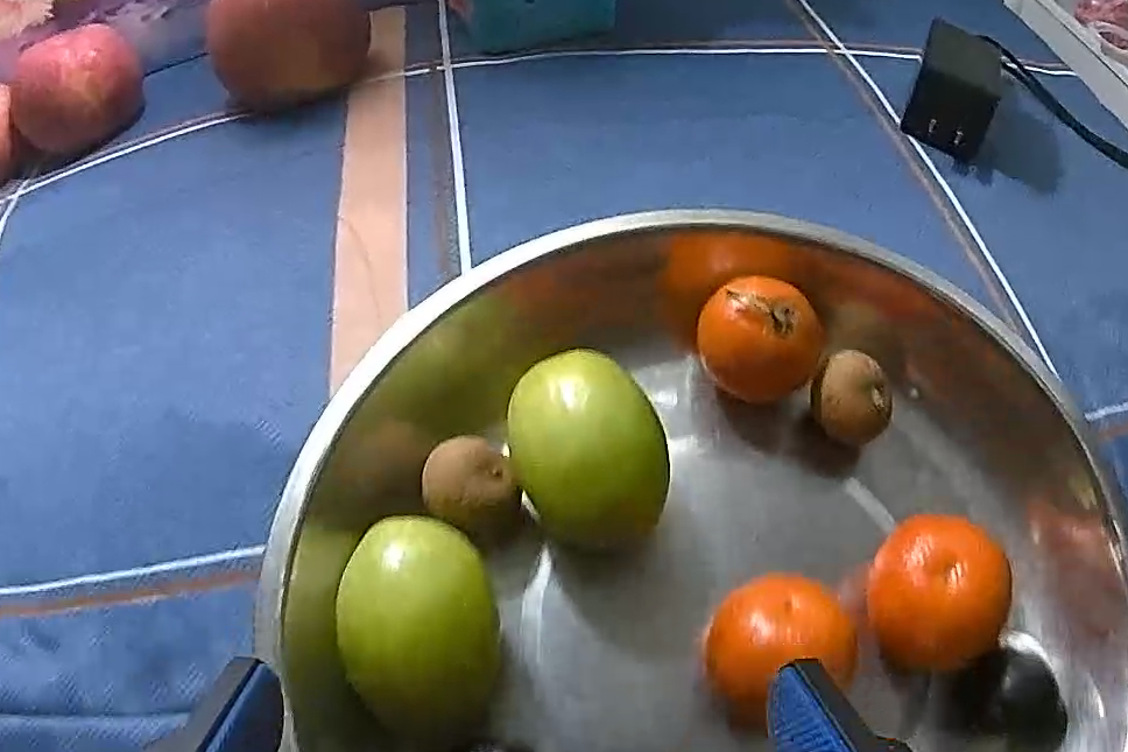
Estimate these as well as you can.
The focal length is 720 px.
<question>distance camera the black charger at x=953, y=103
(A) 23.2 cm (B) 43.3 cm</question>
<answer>A</answer>
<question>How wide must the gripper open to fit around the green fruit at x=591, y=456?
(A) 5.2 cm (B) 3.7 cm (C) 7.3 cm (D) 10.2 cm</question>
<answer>B</answer>
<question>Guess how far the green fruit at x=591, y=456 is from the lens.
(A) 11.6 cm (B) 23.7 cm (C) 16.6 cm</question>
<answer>C</answer>
